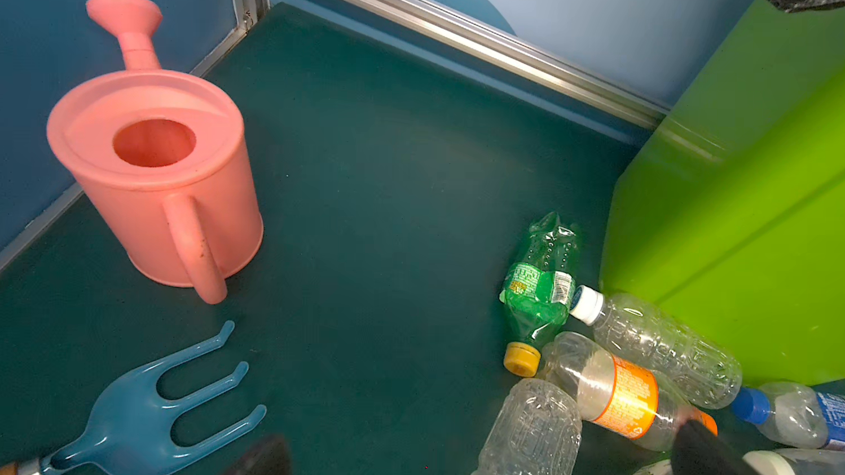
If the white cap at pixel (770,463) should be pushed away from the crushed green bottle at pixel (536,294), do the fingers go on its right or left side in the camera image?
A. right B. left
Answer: B. left
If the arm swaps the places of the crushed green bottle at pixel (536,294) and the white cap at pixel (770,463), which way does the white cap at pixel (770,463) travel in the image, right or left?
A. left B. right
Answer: A. left
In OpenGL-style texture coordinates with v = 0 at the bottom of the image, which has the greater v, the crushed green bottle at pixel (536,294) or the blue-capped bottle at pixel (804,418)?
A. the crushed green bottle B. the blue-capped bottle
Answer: A. the crushed green bottle
